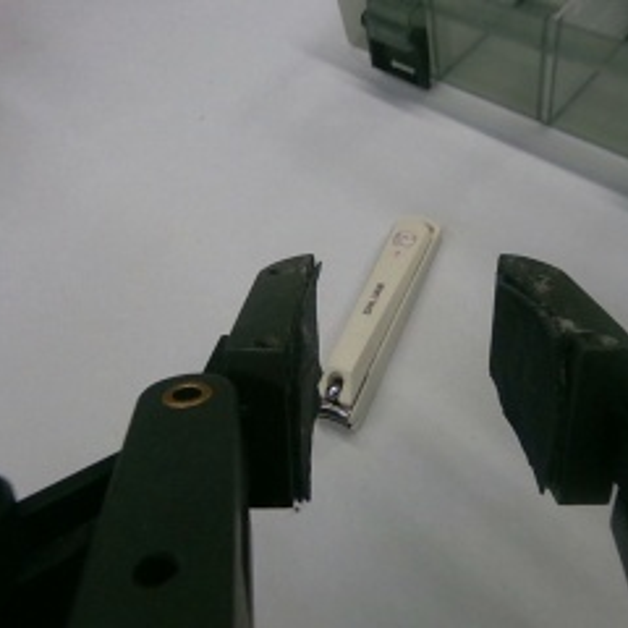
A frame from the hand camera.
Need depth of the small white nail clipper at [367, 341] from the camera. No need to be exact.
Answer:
6in
